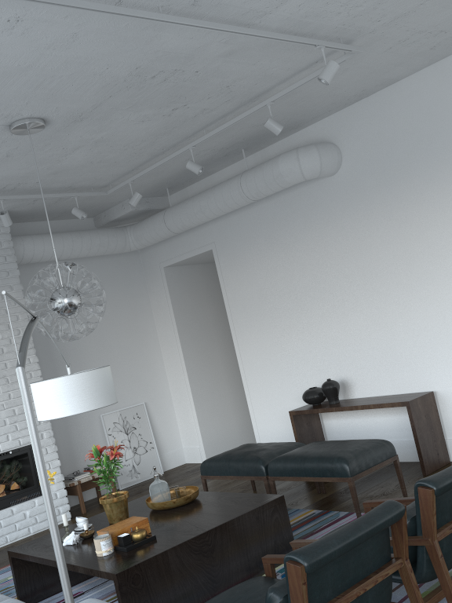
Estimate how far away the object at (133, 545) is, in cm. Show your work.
Edge pixels: (116, 551), (156, 538)
True size: about 24.6 cm
Size in pixels = sqrt((156 - 116)^2 + (551 - 538)^2) = 42 px
Focal length: about 700 px
Distance from the camera = focal length * true size / size in pixels = 700 * 24.6 / 42 = 410.0 cm
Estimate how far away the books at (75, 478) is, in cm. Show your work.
Edge pixels: (64, 479), (90, 474)
True size: about 27.8 cm
Size in pixels = sqrt((90 - 64)^2 + (479 - 474)^2) = 26 px
Distance from the camera = focal length * true size / size in pixels = 700 * 27.8 / 26 = 748.5 cm
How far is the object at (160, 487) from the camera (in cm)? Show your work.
Edge pixels: (155, 466), (160, 502)
True size: about 25.6 cm
Size in pixels = sqrt((160 - 155)^2 + (502 - 466)^2) = 36 px
Distance from the camera = focal length * true size / size in pixels = 700 * 25.6 / 36 = 497.8 cm
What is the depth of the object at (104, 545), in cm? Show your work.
Edge pixels: (103, 533), (103, 556)
True size: about 13.7 cm
Size in pixels = 556 - 533 = 23 px
Distance from the camera = focal length * true size / size in pixels = 700 * 13.7 / 23 = 417.0 cm
